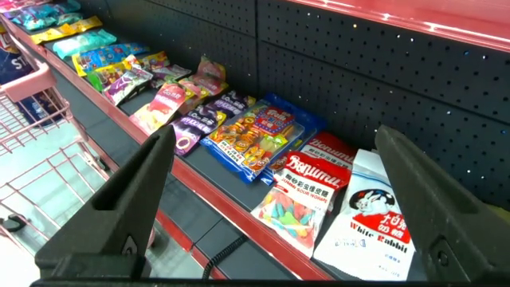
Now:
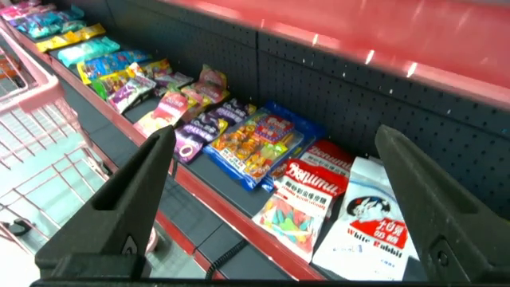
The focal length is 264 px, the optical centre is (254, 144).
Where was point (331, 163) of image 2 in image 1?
[332, 156]
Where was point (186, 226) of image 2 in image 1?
[183, 221]
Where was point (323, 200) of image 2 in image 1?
[325, 193]
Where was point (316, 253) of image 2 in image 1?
[318, 248]
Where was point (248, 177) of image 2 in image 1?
[247, 169]
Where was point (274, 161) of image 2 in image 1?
[274, 153]
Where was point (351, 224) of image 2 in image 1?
[354, 218]
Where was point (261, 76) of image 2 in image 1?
[261, 67]
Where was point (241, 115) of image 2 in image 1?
[240, 108]
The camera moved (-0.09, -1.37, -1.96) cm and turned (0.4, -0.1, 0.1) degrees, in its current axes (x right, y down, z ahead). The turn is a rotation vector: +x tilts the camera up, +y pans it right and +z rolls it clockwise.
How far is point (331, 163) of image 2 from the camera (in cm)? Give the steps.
In image 1: (332, 156)
Lens distortion: small
With the camera's turn undone = (332, 156) rotated by (-0.4, 0.1, -0.1) degrees = (333, 158)
Shift in y = 158 − 163 = -5 px, too small to triangulate
Estimated depth ≈ 57.4 cm
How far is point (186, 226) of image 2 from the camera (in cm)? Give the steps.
In image 1: (183, 221)
Lens distortion: small
With the camera's turn undone = (183, 221) rotated by (-0.4, 0.1, -0.1) degrees = (183, 223)
Shift in x = 183 − 186 = -3 px, too small to triangulate
Estimated depth ≈ 94.1 cm
